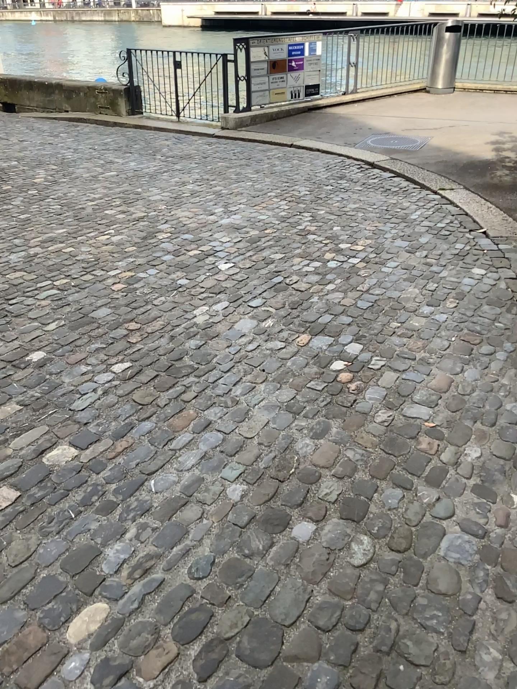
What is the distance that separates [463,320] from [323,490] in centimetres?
160

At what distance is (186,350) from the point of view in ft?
9.45

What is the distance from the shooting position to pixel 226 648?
4.93ft

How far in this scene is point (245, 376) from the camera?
266cm

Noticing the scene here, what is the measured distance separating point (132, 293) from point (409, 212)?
2682mm

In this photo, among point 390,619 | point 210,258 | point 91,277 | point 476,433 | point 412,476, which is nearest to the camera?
point 390,619

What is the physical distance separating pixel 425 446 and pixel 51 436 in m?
1.47

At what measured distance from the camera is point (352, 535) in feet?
6.03

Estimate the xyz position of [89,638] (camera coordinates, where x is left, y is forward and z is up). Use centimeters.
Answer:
(45, 152, -80)

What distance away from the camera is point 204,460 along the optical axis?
7.05 feet

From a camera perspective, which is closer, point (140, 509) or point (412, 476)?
point (140, 509)

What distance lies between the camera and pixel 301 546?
5.89 feet

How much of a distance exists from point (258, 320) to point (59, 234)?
2.18 meters

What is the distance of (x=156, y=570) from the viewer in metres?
1.71

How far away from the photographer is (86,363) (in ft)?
9.07

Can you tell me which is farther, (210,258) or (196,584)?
(210,258)

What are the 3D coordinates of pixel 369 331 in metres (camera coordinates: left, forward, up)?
(-0.60, 3.05, 0.03)

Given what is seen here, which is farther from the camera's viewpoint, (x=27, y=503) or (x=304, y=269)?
(x=304, y=269)

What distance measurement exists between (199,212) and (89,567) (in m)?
3.65

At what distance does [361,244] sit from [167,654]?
3275 mm

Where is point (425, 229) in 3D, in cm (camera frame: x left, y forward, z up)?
(-135, 459, 87)

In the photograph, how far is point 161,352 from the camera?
2.86 m

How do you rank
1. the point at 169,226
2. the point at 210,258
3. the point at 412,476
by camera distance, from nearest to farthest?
the point at 412,476
the point at 210,258
the point at 169,226
